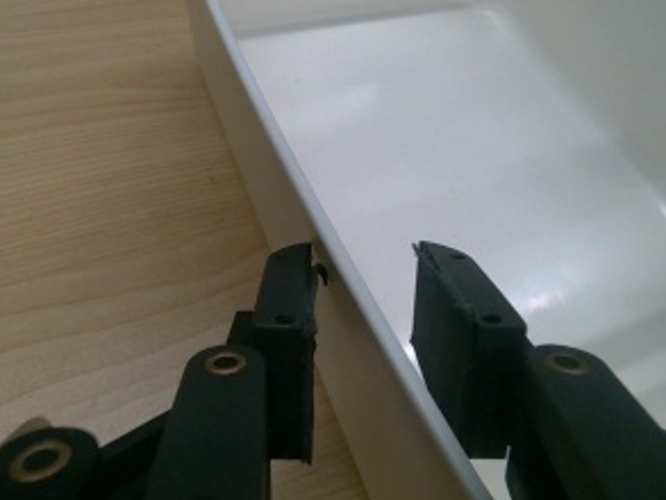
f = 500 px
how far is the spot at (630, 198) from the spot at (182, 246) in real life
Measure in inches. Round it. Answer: 8 in
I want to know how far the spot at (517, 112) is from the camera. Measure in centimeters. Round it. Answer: 25 cm
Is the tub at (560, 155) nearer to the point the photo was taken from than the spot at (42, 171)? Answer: No
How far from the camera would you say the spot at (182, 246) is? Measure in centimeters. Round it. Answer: 19 cm
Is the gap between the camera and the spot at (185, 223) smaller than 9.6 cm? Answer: No
